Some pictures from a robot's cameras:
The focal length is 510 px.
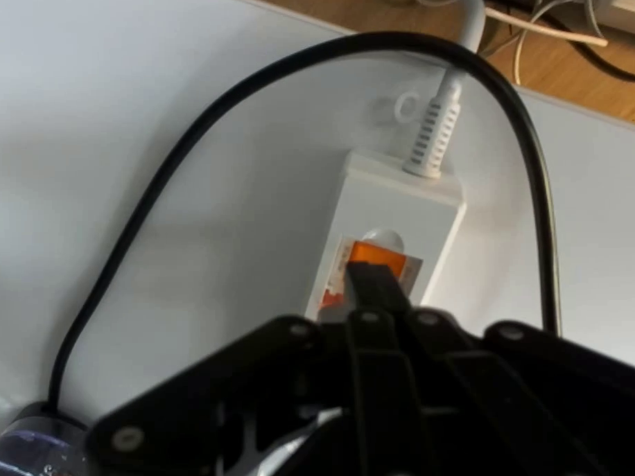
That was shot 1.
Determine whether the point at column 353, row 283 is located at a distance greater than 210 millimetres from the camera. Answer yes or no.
no

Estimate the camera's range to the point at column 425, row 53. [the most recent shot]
about 197 millimetres

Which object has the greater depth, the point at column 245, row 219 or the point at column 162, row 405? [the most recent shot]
the point at column 245, row 219

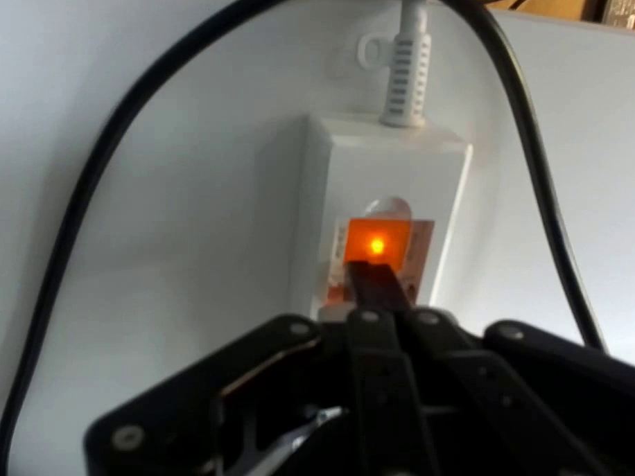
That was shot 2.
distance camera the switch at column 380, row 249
about 176 millimetres

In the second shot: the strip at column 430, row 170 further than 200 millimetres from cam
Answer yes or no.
no

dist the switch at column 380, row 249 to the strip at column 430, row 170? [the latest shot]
about 31 millimetres

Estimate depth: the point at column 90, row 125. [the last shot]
about 179 millimetres

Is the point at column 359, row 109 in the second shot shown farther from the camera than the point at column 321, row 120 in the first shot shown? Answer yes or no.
no

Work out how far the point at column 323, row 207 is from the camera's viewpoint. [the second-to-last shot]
about 238 millimetres

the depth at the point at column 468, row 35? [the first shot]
about 209 millimetres

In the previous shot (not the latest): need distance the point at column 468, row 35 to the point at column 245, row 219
about 126 millimetres

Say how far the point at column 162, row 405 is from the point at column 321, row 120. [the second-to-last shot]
about 158 millimetres

